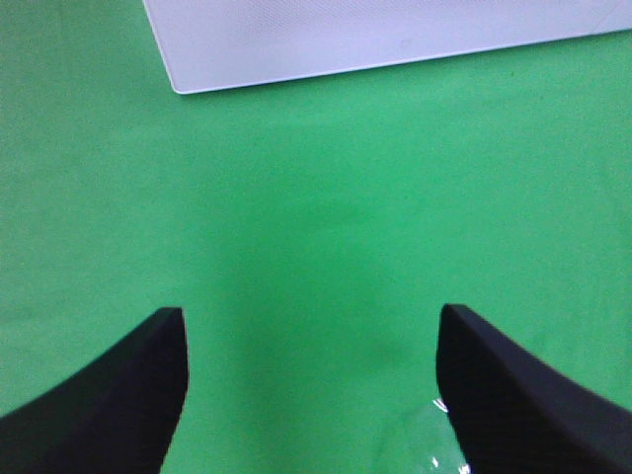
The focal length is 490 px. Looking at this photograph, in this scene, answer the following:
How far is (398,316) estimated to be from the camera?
1.144 ft

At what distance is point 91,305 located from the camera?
13.12 inches

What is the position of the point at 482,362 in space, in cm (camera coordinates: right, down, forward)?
(3.3, 2.9, 9.5)

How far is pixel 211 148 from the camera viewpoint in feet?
1.21

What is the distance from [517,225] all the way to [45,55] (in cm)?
38.3

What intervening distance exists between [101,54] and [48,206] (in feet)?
0.41

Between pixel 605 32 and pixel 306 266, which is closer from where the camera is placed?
pixel 306 266

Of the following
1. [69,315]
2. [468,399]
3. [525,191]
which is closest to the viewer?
[468,399]

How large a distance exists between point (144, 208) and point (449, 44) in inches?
10.57

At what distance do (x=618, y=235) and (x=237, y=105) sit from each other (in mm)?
311

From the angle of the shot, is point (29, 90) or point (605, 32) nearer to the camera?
point (29, 90)

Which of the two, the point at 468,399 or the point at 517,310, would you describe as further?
the point at 517,310

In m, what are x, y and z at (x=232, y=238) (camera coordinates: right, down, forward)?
(-0.059, 0.017, 0.354)

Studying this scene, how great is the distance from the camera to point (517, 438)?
8.2 cm

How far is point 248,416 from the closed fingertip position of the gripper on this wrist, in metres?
0.23

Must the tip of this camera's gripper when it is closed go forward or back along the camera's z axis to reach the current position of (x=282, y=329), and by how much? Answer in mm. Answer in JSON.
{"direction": "forward", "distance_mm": 219}

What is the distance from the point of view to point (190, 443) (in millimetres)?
316

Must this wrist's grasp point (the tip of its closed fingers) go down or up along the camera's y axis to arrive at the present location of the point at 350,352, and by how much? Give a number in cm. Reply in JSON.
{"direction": "down", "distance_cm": 6.3}

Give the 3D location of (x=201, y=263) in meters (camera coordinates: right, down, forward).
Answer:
(-0.080, 0.034, 0.347)

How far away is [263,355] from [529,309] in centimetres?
19.5

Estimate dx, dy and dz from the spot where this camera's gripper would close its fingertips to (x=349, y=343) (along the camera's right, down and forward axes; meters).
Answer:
(0.025, 0.057, 0.220)

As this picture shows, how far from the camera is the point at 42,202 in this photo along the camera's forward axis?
34.8 centimetres

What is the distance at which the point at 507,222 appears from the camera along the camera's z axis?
375 mm

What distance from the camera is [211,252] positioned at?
35.0 cm

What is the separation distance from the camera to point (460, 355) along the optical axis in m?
0.11

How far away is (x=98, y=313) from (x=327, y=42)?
248 mm

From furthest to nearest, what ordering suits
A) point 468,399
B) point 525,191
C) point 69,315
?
point 525,191 → point 69,315 → point 468,399
